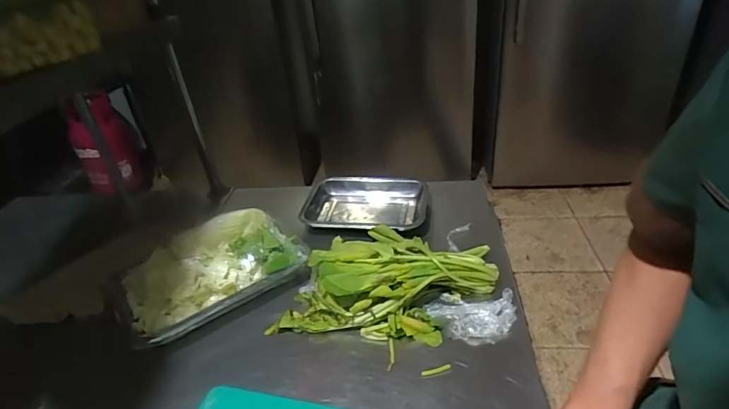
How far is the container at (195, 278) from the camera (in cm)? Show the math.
Endpoints: (130, 339), (306, 245)
Physical size ≈ 34.1 cm
Apparent size = √((306 − 130)² + (339 − 245)²) = 200 px
Focal length ≈ 430 px
Depth = focal length × physical size / apparent size = 430 × 34.1 / 200 = 73.3 cm
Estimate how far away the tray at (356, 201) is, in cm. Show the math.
Endpoints: (304, 202), (428, 206)
Physical size ≈ 26.1 cm
Apparent size = √((428 − 304)² + (206 − 202)²) = 124 px
Depth = focal length × physical size / apparent size = 430 × 26.1 / 124 = 90.5 cm
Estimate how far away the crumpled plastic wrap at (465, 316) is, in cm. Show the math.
Endpoints: (425, 312), (515, 305)
Physical size ≈ 13.9 cm
Apparent size = √((515 − 425)² + (312 − 305)²) = 90 px
Depth = focal length × physical size / apparent size = 430 × 13.9 / 90 = 66.4 cm
